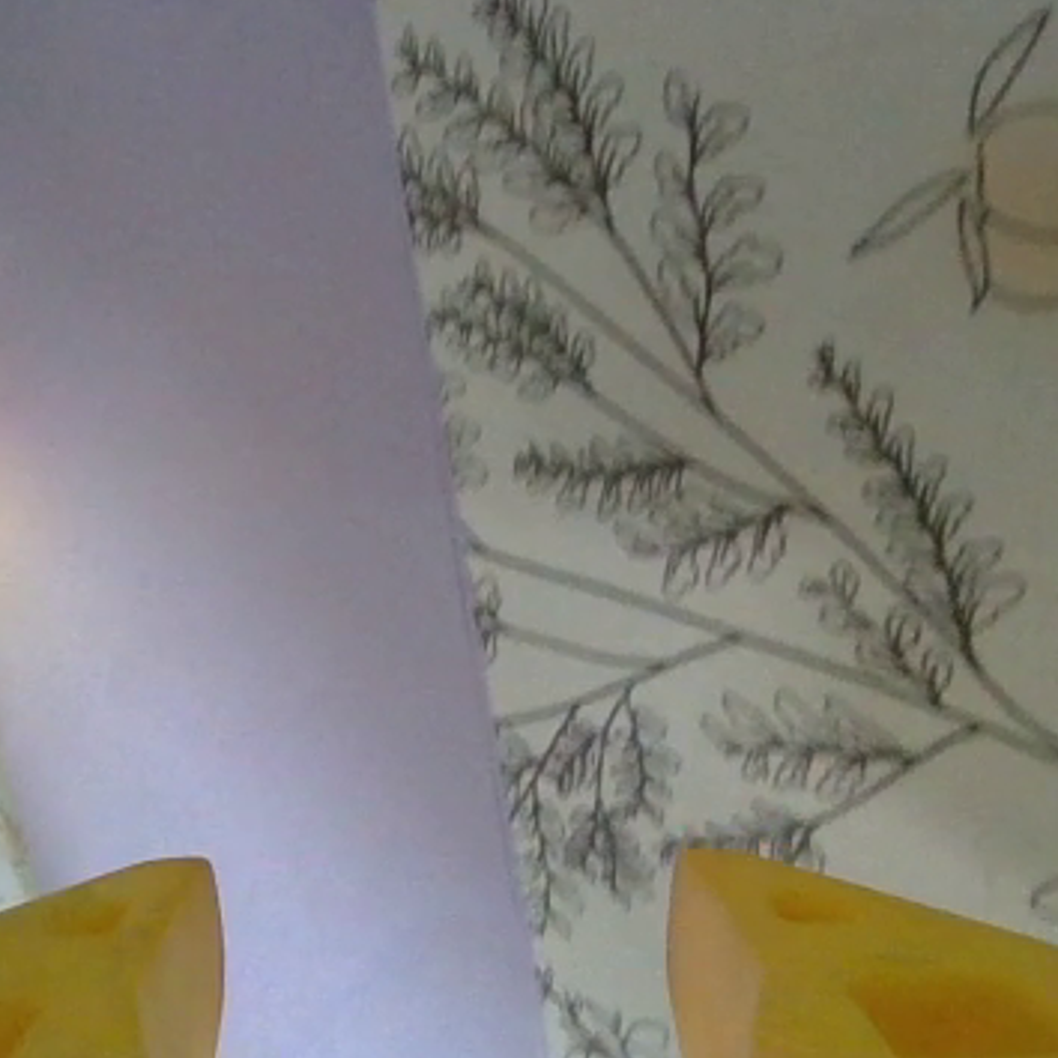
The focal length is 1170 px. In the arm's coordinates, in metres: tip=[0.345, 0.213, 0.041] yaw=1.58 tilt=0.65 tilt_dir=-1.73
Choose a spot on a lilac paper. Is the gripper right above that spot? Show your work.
Lilac paper: pixel (97, 91)
Going straight down, the gripper lands at: (620, 744)
Error right in the picture ~ -0.065 m
Error up in the picture ~ 0.062 m
Picture right, in the arm's axes = (cos(yaw), sin(yaw)) = (cos(1.58), sin(1.58)) = (-0.009, 1.000)
Picture up, in the arm's axes = (-sin(yaw), cos(yaw)) = (-1.000, -0.009)
Move = error right * picture right + error up * picture up = -0.065 * (-0.009, 1.000) + 0.062 * (-1.000, -0.009) = (-0.061, -0.066) m
New position = tip + move = (0.345, 0.213) + (-0.061, -0.066) = (0.284, 0.147) m
Length of the move = sqrt((-0.061)**2 + (-0.066)**2) = 0.090 m
Lined up (within 0.02 m)? 0.090 >= 0.02, so no
